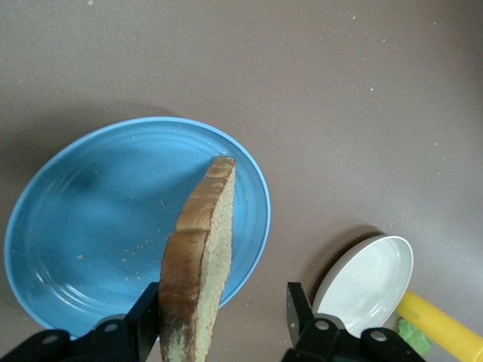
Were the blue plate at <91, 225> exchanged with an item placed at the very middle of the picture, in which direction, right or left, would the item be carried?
left
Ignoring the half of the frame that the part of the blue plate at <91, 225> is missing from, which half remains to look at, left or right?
left
